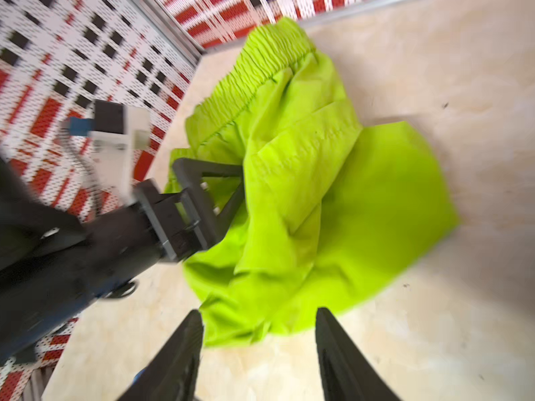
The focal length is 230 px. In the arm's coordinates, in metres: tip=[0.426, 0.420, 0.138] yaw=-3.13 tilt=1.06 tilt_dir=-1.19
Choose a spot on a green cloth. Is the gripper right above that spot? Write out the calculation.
Green cloth: at (347, 211)
Going straight down, the gripper lands at: (339, 322)
Gap right in the image ≈ 0.027 m
Gap up in the image ≈ 0.083 m
Image right, in the arm's axes = (cos(yaw), sin(yaw)) = (cos(-3.13), sin(-3.13)) = (-1.000, -0.012)
Image up, in the arm's axes = (-sin(yaw), cos(yaw)) = (0.012, -1.000)
Move = gap right · image right + gap up · image up = 0.027 · (-1.000, -0.012) + 0.083 · (0.012, -1.000) = (-0.026, -0.083) m
Target = tip + move = (0.426, 0.420) + (-0.026, -0.083) = (0.400, 0.337) m
Length of the move = √((-0.026)² + (-0.083)²) = 0.087 m
Lined up (within 0.02 m)? 0.087 ≥ 0.02, so no
